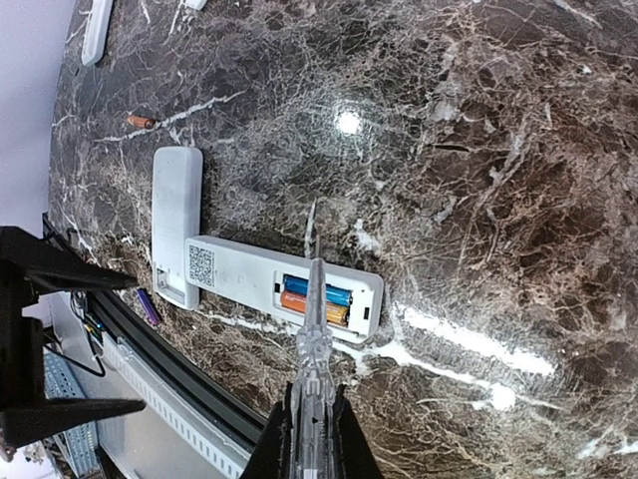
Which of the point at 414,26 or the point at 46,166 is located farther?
the point at 46,166

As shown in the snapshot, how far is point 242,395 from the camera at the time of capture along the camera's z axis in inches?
10.40

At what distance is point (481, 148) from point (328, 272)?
3.99 inches

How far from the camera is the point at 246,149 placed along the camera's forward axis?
0.740 ft

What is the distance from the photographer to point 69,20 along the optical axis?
44.8 cm

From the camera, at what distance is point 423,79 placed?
156mm

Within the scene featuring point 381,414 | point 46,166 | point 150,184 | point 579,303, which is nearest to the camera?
point 579,303

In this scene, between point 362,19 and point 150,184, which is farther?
point 150,184

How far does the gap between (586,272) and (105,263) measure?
474mm

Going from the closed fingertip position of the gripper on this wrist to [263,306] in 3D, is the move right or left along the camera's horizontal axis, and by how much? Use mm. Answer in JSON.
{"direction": "left", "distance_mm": 29}

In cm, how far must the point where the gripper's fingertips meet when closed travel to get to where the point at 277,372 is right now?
15.3

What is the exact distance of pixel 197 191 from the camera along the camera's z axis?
0.247 metres

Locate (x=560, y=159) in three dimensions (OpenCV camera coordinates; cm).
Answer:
(11.5, -3.7, 12.5)

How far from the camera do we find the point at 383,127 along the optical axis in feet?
0.563

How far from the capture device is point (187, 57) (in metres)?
0.252

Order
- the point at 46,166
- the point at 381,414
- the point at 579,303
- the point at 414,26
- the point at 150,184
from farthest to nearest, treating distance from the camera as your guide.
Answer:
the point at 46,166
the point at 150,184
the point at 381,414
the point at 414,26
the point at 579,303

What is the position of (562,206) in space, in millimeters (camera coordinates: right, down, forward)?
(116, -16, 127)

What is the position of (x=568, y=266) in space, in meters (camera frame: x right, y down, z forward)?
(0.121, 0.013, 0.128)

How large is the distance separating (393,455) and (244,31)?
1.027ft

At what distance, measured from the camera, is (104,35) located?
0.337 meters

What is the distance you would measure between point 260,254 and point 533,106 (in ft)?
0.563

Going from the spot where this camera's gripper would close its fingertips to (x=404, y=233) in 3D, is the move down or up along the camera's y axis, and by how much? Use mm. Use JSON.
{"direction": "up", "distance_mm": 56}

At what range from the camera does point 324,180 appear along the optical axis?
19.6 cm

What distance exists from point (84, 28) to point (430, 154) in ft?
1.872

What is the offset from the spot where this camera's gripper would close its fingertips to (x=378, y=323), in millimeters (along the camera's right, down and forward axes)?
(38, -6, 89)

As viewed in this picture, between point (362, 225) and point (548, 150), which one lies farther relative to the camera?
point (362, 225)

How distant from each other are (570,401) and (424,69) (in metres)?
0.191
